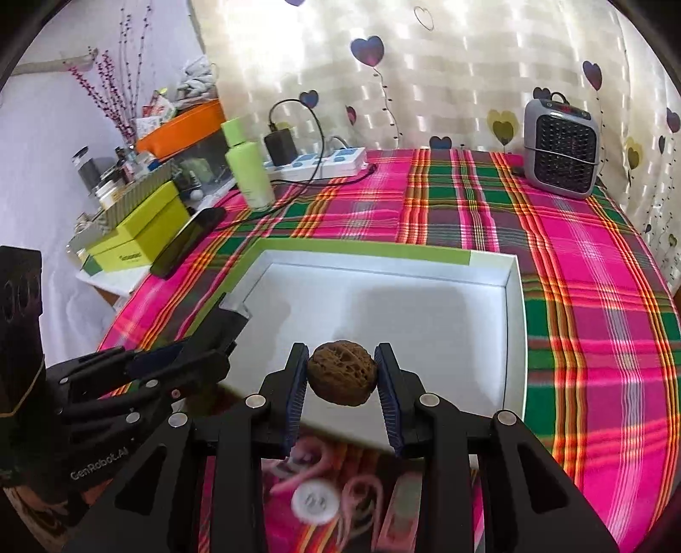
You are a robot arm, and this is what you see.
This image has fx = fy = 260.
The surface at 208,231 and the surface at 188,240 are 3.7 cm apart.
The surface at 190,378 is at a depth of 11.3 cm.
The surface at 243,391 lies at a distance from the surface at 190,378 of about 7.7 cm.
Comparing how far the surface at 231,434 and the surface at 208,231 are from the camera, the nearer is the surface at 231,434.
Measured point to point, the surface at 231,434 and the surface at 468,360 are 15.3 cm apart.
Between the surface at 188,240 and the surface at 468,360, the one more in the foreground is the surface at 468,360.
